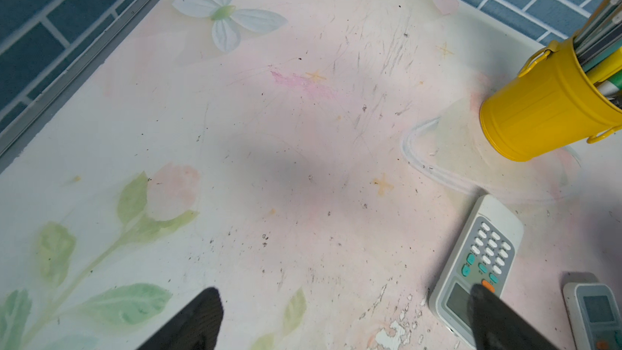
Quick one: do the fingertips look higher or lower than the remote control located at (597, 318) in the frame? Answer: Higher.
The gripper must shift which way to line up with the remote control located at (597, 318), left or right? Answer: Right.
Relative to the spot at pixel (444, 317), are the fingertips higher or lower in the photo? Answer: Higher.
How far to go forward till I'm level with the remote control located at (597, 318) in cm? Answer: About 10.0 cm.
